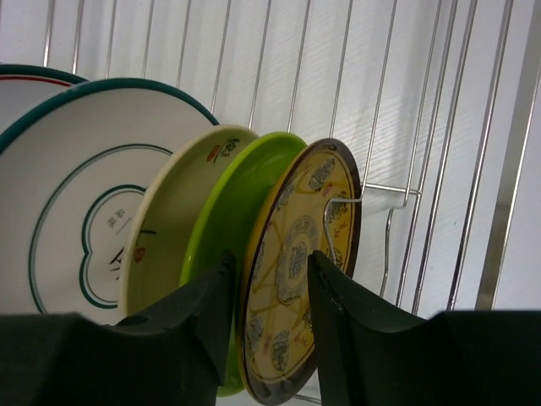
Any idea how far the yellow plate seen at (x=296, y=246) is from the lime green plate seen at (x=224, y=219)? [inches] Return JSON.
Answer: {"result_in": 2.0}
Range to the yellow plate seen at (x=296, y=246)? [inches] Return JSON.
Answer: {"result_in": 6.8}
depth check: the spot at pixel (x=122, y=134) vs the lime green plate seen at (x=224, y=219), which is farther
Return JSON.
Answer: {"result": "spot at pixel (x=122, y=134)"}
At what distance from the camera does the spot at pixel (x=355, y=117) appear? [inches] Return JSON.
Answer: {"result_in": 9.9}
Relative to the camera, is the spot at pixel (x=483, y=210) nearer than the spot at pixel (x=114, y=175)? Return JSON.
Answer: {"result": false}
